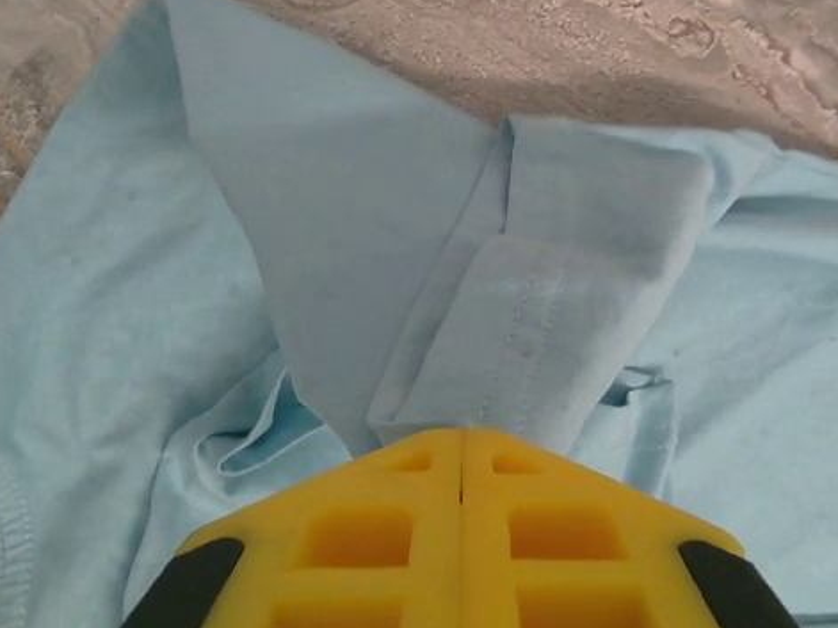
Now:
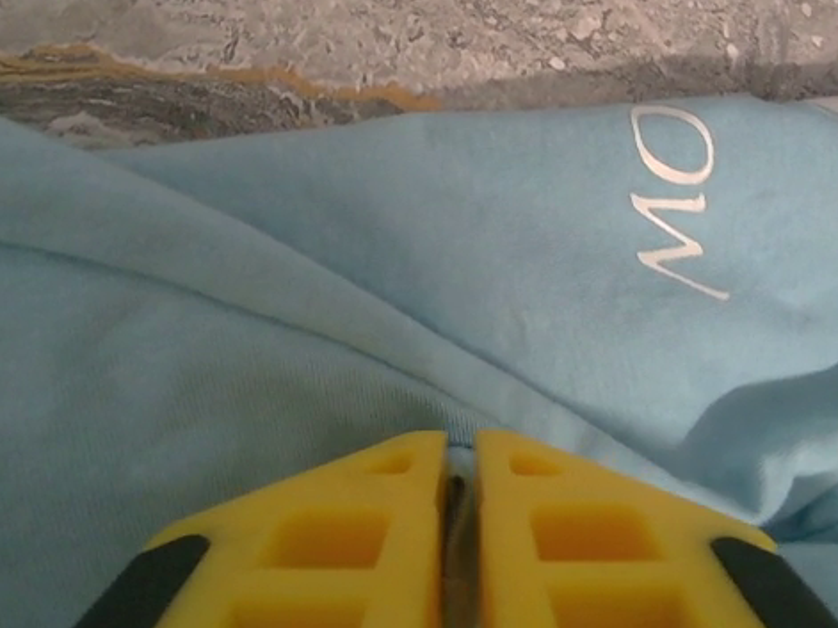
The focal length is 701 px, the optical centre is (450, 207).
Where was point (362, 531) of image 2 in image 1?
on the gripper
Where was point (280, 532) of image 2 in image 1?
on the gripper
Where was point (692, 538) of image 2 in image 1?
on the gripper
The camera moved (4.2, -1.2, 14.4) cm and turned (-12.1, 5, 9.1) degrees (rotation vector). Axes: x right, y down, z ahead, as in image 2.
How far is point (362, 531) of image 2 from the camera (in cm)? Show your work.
In image 1: it moves with the camera, so can't triangulate
Depth by eye ≈ 7.1 cm
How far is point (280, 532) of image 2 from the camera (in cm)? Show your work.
In image 1: it moves with the camera, so can't triangulate
Depth by eye ≈ 6.7 cm
